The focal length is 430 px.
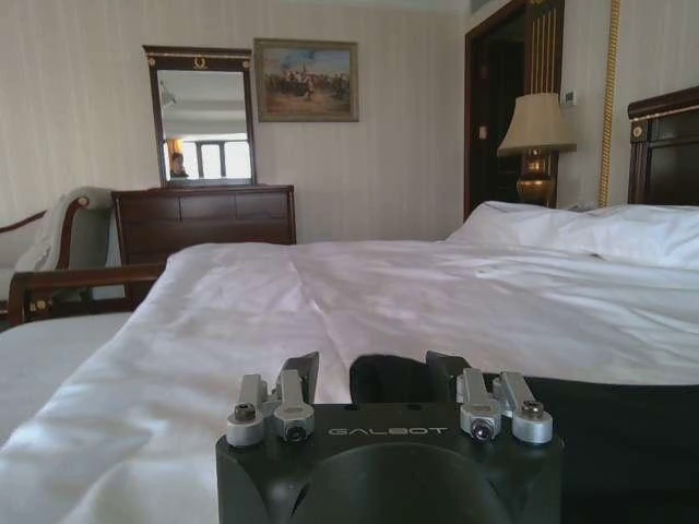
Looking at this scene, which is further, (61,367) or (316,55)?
(316,55)

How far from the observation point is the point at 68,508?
9.66 inches

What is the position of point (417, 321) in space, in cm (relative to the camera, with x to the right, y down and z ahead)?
(9.0, 7.4, 58.9)

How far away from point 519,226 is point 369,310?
0.898m

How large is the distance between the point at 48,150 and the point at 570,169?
11.394 feet

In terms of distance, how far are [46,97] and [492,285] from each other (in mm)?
3430

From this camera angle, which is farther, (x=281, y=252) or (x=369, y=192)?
(x=369, y=192)

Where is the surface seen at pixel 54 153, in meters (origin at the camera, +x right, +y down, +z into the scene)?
(-2.098, -0.804, 3.004)

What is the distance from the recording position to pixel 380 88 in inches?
138.38

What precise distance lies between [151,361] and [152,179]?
310.1 cm

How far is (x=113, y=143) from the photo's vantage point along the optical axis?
3086 mm

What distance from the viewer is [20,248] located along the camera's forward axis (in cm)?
290.1

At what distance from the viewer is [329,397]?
14.40 inches

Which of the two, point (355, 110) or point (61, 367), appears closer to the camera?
point (61, 367)

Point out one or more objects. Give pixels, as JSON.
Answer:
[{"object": "black fabric", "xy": [612, 438]}]

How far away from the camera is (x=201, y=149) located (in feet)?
10.529

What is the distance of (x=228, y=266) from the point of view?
109.0cm

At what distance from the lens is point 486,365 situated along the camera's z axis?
1.530ft
